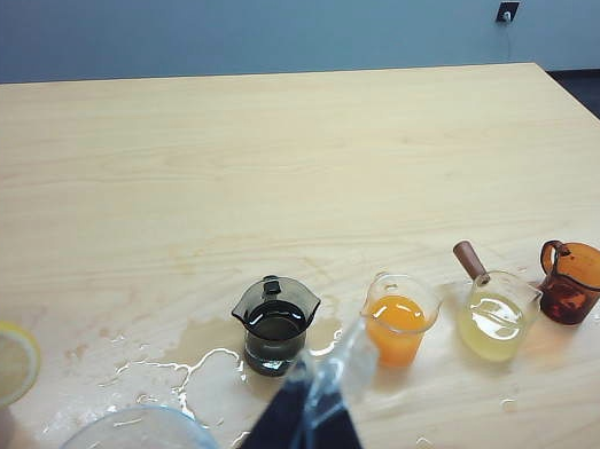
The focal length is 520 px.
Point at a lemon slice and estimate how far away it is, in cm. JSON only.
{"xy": [8, 363], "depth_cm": 30.9}
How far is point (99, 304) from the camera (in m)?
0.453
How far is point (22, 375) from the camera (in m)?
0.313
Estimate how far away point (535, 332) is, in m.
0.498
